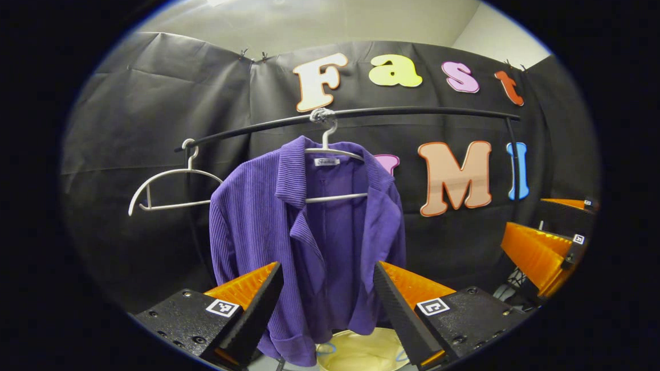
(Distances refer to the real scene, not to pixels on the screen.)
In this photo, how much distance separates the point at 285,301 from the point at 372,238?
199 mm

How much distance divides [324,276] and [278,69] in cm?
102.6

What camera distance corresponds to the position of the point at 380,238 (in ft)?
1.01

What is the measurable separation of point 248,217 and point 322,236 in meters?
0.18

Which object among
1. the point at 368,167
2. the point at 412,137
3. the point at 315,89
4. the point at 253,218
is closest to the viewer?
the point at 253,218

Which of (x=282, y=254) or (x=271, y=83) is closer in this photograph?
(x=282, y=254)

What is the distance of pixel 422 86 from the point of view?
56.8cm

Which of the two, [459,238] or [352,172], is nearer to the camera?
[352,172]

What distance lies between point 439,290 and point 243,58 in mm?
1199

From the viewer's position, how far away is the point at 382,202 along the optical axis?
313 mm

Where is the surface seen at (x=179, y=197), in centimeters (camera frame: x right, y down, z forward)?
(-47.3, 4.5, 42.8)

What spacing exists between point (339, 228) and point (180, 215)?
489mm

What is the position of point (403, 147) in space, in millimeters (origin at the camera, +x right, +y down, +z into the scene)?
(269, -155, 612)

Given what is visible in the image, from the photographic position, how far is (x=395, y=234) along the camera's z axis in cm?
30.1

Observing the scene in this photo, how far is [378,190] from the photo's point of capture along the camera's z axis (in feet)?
1.05

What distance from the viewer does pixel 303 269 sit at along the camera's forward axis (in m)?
0.28

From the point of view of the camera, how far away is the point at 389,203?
1.021ft

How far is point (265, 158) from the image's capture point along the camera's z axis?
0.24 meters

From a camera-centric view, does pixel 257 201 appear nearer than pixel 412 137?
Yes

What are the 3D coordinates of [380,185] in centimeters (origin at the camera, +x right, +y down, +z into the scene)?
(9.2, 0.1, 32.2)

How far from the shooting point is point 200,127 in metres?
0.51

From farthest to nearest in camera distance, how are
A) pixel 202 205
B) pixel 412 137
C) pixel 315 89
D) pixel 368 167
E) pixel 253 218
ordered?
pixel 315 89 → pixel 412 137 → pixel 202 205 → pixel 368 167 → pixel 253 218

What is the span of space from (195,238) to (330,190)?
0.37 m
